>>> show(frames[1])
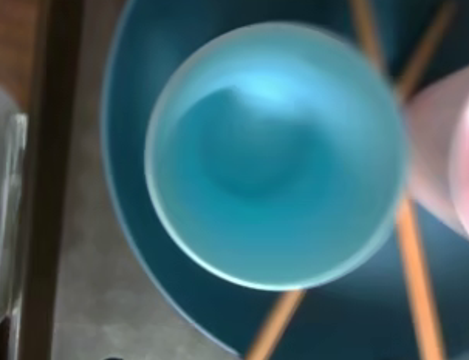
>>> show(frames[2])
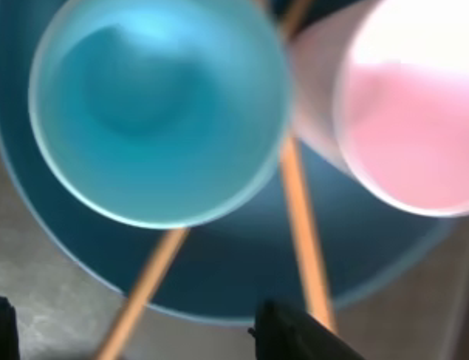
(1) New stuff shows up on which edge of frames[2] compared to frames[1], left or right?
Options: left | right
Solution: right
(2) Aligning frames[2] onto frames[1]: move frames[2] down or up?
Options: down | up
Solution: down
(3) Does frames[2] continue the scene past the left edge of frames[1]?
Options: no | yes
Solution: no
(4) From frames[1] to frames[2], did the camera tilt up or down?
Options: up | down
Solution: down
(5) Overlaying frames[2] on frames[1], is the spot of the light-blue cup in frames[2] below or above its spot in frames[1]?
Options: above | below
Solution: above
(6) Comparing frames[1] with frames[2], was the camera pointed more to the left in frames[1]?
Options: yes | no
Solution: yes
